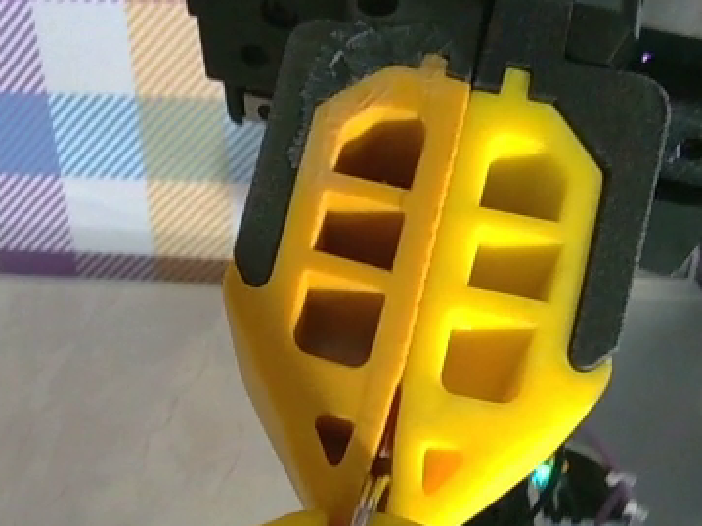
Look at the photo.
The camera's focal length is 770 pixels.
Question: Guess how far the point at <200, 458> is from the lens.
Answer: About 54.6 centimetres

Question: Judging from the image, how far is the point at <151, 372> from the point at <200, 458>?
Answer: About 11.2 centimetres

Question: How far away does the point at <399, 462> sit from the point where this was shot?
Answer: About 9.3 centimetres

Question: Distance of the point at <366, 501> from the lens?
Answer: About 9.1 centimetres

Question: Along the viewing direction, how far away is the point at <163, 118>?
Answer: About 74.5 centimetres

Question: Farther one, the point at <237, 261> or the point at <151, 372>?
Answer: The point at <151, 372>

